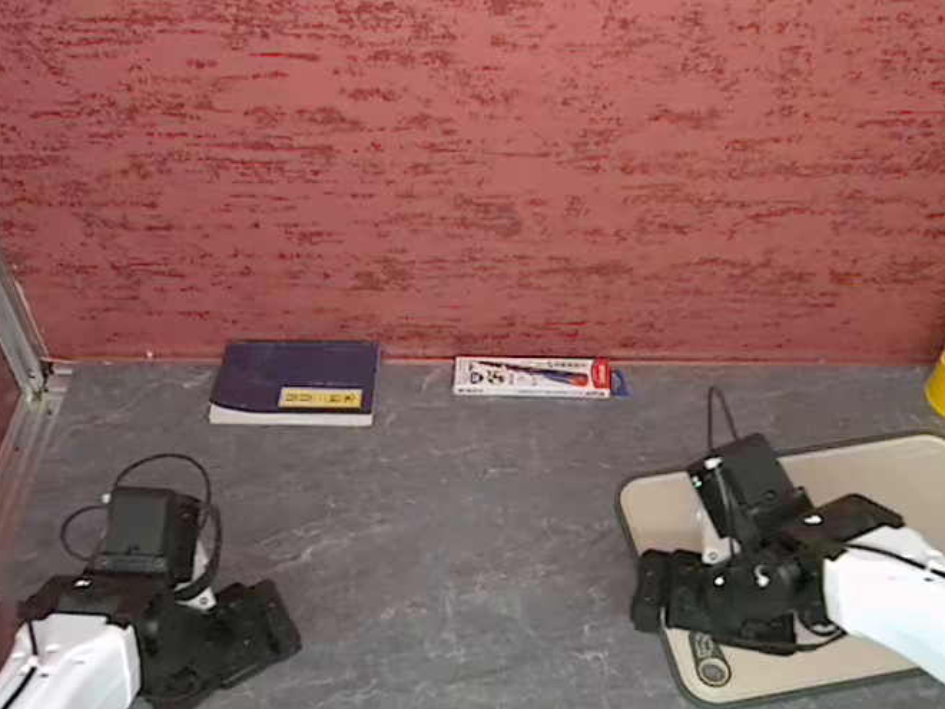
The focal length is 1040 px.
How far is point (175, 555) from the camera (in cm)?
72.4
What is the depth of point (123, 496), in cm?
71.1
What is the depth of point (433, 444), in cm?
116.4
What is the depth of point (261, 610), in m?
0.819
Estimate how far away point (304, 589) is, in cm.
104.0
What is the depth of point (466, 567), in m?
1.054
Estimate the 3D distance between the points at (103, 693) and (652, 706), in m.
0.535
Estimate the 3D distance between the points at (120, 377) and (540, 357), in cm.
50.1
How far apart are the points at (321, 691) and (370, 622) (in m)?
0.085
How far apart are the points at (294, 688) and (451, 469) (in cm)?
30.0
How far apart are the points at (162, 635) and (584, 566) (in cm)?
51.7
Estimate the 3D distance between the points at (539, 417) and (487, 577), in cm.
23.2
